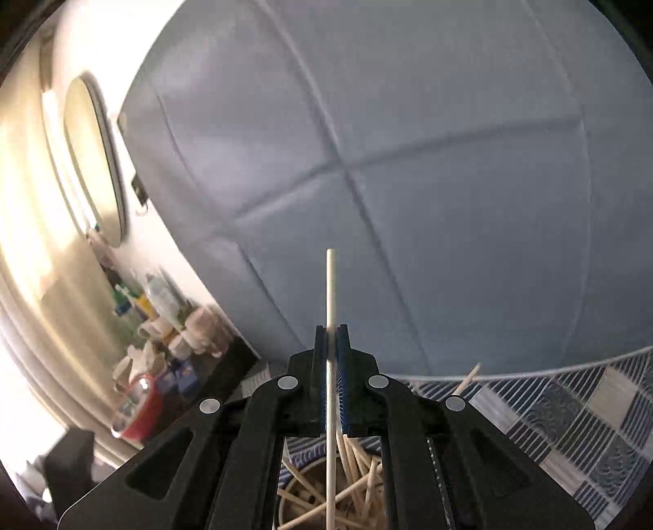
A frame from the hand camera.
| measured depth of the point at (336, 209) | 23 cm |
| camera depth of the point at (347, 197) | 22 cm |
| line length the point at (140, 187) to the point at (347, 197) | 43 cm |
| Distance (the point at (451, 321), the point at (357, 431)) | 22 cm |
| viewer distance to the point at (357, 431) | 6 cm |
| the point at (421, 186) vs the point at (140, 187) nearer | the point at (421, 186) |
